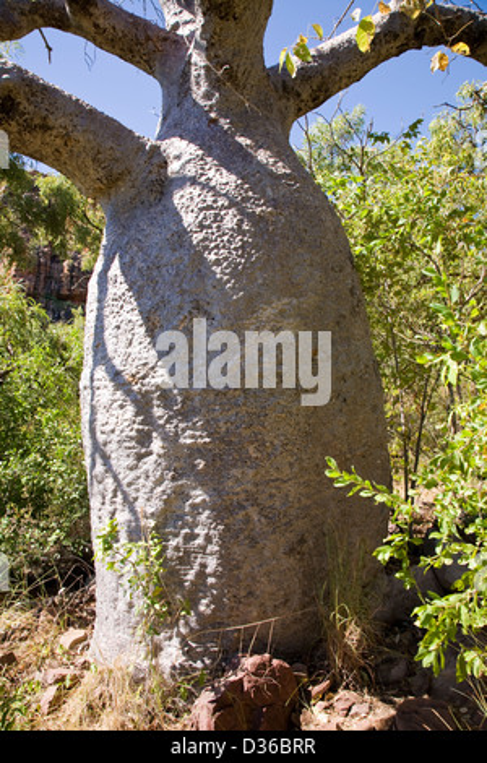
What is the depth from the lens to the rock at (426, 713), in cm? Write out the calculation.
Opposite edges: (395, 717), (454, 718)
True size parallel to the image plane ≈ 17.0 cm
Size in pixels = √((454 - 395)² + (718 - 717)²) = 59 px
Focal length ≈ 560 px
Distance = focal length · true size / size in pixels = 560 · 17.0 / 59 = 161.4 cm
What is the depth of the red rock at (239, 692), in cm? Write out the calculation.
Opposite edges: (192, 705), (298, 705)
True size parallel to the image plane ≈ 30.5 cm
Size in pixels = 298 - 192 = 106 px
Distance = focal length · true size / size in pixels = 560 · 30.5 / 106 = 161.1 cm
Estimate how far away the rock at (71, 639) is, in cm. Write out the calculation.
Opposite edges: (60, 647), (86, 630)
True size parallel to the image plane ≈ 12.5 cm
Size in pixels = √((86 - 60)² + (647 - 630)²) = 31 px
Distance = focal length · true size / size in pixels = 560 · 12.5 / 31 = 225.8 cm
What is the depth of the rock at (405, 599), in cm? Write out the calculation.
Opposite edges: (373, 616), (433, 571)
True size parallel to the image plane ≈ 27.7 cm
Size in pixels = √((433 - 373)² + (616 - 571)²) = 75 px
Distance = focal length · true size / size in pixels = 560 · 27.7 / 75 = 206.8 cm
